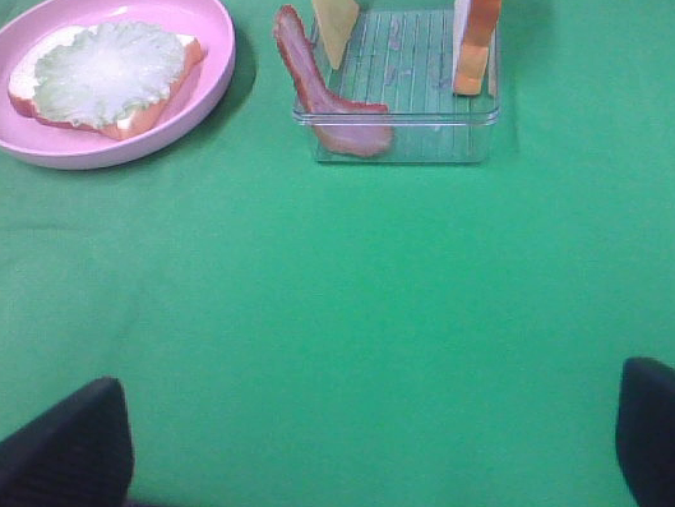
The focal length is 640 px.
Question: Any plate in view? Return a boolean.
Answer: True

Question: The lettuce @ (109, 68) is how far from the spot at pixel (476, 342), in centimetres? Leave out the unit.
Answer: 34

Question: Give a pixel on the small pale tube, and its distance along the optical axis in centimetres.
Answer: Not found

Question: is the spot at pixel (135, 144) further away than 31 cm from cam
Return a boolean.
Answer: True

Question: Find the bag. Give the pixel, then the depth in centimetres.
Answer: Not in frame

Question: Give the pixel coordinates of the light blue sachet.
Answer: Can't see any light blue sachet

